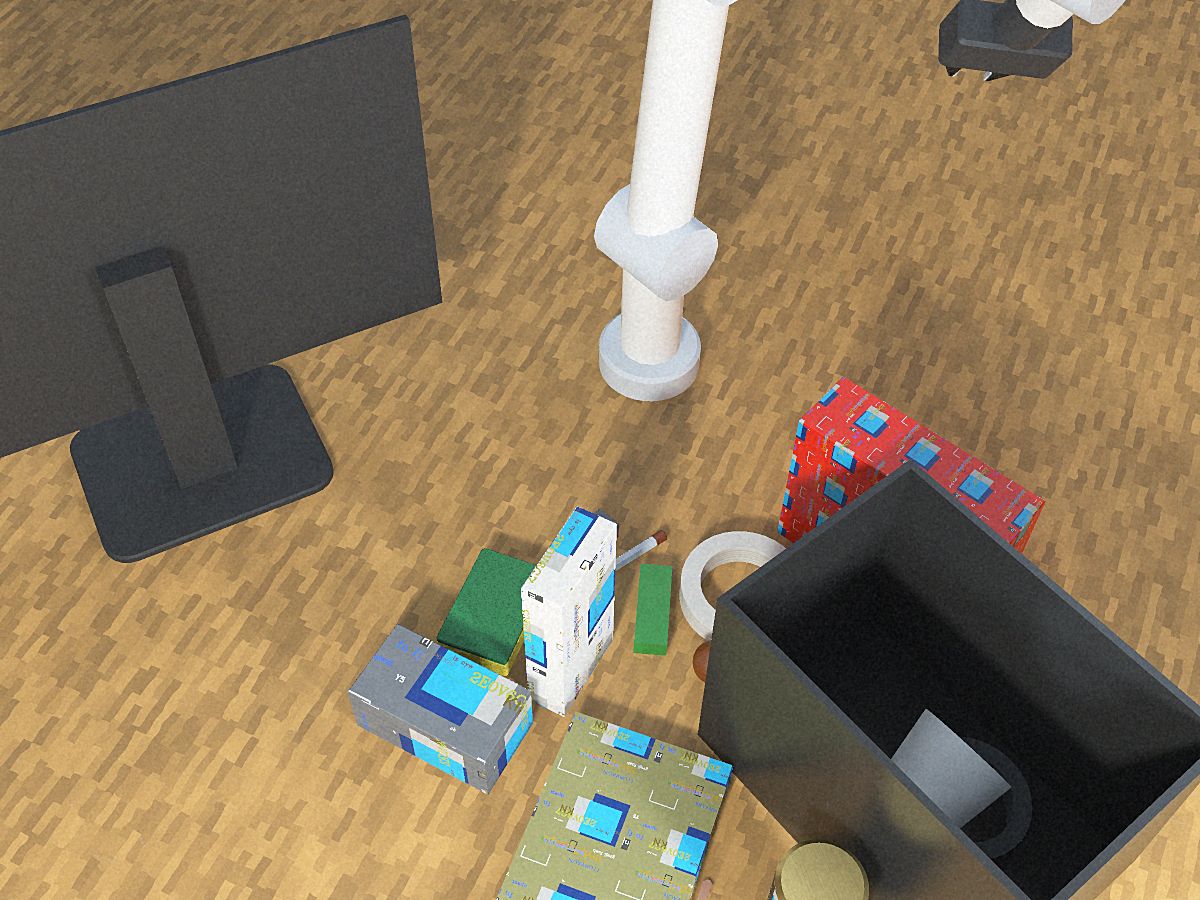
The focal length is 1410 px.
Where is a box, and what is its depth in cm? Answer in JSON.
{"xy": [442, 708], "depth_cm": 112.8}
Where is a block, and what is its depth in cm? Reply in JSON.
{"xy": [653, 609], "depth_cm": 123.5}
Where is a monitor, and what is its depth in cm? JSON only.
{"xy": [207, 275], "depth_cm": 117.9}
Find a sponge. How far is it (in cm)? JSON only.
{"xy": [488, 612], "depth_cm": 122.2}
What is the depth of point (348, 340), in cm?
144.7
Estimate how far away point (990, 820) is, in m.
1.137
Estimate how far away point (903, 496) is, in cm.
110.8
